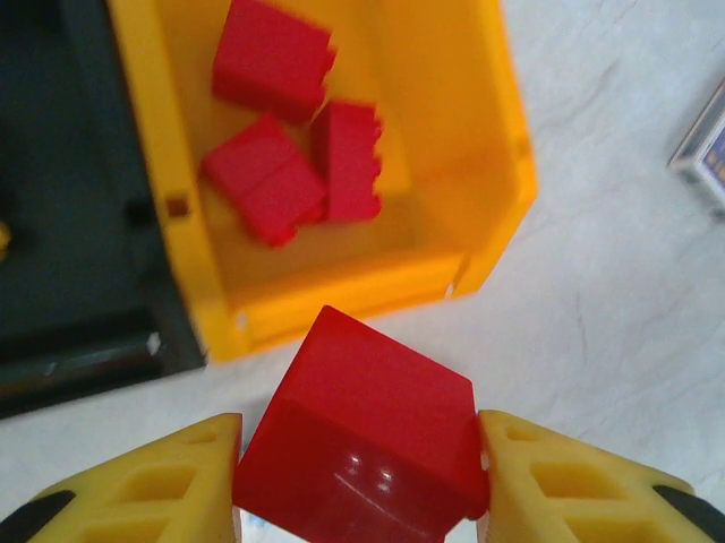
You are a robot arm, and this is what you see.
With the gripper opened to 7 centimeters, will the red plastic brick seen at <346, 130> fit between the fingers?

yes

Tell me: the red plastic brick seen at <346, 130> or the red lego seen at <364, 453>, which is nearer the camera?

The closer one is the red lego.

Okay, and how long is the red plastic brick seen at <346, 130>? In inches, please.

Looks like 1.9 inches.

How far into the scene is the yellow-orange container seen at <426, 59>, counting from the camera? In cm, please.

That's 18.3 centimeters.

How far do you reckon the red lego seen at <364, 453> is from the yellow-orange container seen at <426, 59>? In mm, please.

About 163 millimeters apart.

